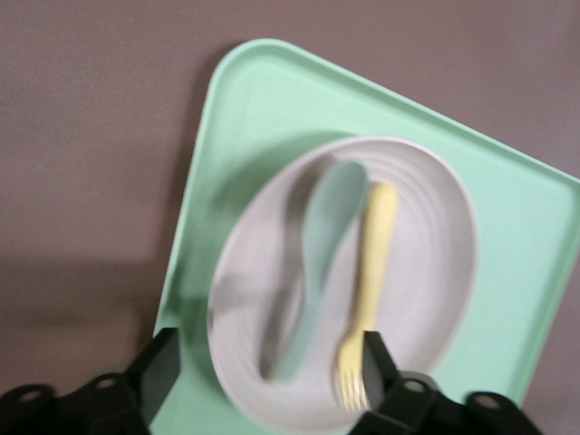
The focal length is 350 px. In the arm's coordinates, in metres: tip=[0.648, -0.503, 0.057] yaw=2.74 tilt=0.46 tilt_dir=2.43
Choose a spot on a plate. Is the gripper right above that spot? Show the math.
Plate: pixel (256, 285)
Where the gripper would land: (245, 318)
Error right in the picture: about 0.008 m
Error up in the picture: about 0.017 m
Picture right, in the arm's axes = (cos(yaw), sin(yaw)) = (cos(2.74), sin(2.74)) = (-0.920, 0.391)
Picture up, in the arm's axes = (-sin(yaw), cos(yaw)) = (-0.391, -0.920)
Move = error right * picture right + error up * picture up = 0.008 * (-0.920, 0.391) + 0.017 * (-0.391, -0.920) = (-0.014, -0.013) m
New position = tip + move = (0.648, -0.503) + (-0.014, -0.013) = (0.634, -0.516) m
Distance to move = sqrt((-0.014)^2 + (-0.013)^2) = 0.019 m
Lined up (within 0.02 m)? 0.019 < 0.02, so yes
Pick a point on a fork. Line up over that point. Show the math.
Fork: pixel (381, 206)
Where the gripper would land: (245, 318)
Error right in the picture: about 0.093 m
Error up in the picture: about 0.056 m
Picture right, in the arm's axes = (cos(yaw), sin(yaw)) = (cos(2.74), sin(2.74)) = (-0.920, 0.391)
Picture up, in the arm's axes = (-sin(yaw), cos(yaw)) = (-0.391, -0.920)
Move = error right * picture right + error up * picture up = 0.093 * (-0.920, 0.391) + 0.056 * (-0.391, -0.920) = (-0.107, -0.015) m
New position = tip + move = (0.648, -0.503) + (-0.107, -0.015) = (0.541, -0.518) m
Distance to move = sqrt((-0.107)^2 + (-0.015)^2) = 0.108 m
Already lined up (within 0.02 m)? 0.108 >= 0.02, so no
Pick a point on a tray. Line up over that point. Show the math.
Tray: pixel (278, 101)
Where the gripper would land: (245, 318)
Error right in the picture: about 0.027 m
Error up in the picture: about 0.118 m
Picture right, in the arm's axes = (cos(yaw), sin(yaw)) = (cos(2.74), sin(2.74)) = (-0.920, 0.391)
Picture up, in the arm's axes = (-sin(yaw), cos(yaw)) = (-0.391, -0.920)
Move = error right * picture right + error up * picture up = 0.027 * (-0.920, 0.391) + 0.118 * (-0.391, -0.920) = (-0.071, -0.098) m
New position = tip + move = (0.648, -0.503) + (-0.071, -0.098) = (0.577, -0.601) m
Distance to move = sqrt((-0.071)^2 + (-0.098)^2) = 0.121 m
Already lined up (within 0.02 m)? 0.121 >= 0.02, so no
